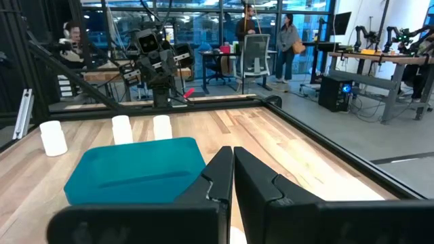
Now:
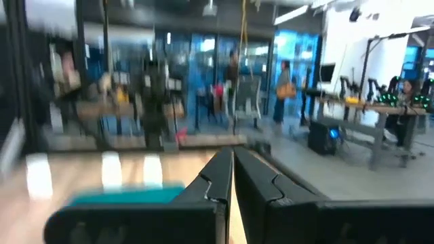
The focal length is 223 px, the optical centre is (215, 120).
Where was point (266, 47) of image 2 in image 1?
[274, 0]
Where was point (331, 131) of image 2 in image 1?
[344, 86]
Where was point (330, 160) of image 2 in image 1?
[341, 115]
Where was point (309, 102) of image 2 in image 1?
[321, 56]
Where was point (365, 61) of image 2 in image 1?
[385, 8]
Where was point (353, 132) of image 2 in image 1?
[367, 86]
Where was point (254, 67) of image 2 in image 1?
[262, 22]
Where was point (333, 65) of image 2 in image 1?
[348, 15]
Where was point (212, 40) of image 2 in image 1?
out of view
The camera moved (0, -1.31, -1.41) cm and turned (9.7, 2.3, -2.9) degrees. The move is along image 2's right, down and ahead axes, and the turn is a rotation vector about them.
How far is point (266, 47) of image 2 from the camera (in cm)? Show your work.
Same point in image 1: (274, 0)
Lens distortion: small
Corrected for the turn = (274, 0) rotated by (-9.7, -2.3, 2.9) degrees = (265, 48)
Parallax in x = 265 - 266 = -1 px, too small to triangulate
Depth by eye ≈ 487.2 cm
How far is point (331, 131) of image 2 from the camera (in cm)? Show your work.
Same point in image 1: (344, 86)
Lens distortion: small
Corrected for the turn = (344, 86) rotated by (-9.7, -2.3, 2.9) degrees = (332, 130)
Parallax in x = 332 - 331 = 1 px, too small to triangulate
Depth by eye ≈ 336.9 cm
